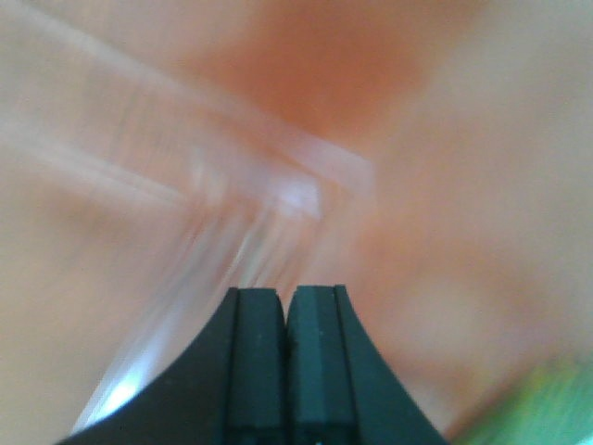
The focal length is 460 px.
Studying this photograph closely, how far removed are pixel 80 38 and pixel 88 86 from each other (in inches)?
0.67

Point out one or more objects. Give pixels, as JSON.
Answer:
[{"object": "door", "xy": [324, 75]}]

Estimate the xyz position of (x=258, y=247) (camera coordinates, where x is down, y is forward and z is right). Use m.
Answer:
(0.020, 0.204, -0.013)

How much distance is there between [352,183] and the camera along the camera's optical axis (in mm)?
192

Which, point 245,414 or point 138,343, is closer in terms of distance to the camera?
point 245,414

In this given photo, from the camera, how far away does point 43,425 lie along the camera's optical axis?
213 millimetres

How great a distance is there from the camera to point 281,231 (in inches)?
8.01

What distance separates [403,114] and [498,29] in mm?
45

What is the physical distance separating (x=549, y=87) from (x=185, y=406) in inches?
7.00

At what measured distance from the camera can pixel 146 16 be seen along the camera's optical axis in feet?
0.530

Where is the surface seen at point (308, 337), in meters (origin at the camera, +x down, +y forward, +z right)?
(0.026, 0.090, 0.004)

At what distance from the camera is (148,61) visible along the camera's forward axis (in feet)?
0.552

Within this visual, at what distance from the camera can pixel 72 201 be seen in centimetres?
18.3

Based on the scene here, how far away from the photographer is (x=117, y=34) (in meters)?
0.164

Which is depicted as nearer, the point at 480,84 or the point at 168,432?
the point at 168,432

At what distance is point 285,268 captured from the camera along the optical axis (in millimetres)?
209

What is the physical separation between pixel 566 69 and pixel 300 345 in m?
0.158

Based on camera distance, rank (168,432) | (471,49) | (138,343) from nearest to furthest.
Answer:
(168,432), (471,49), (138,343)
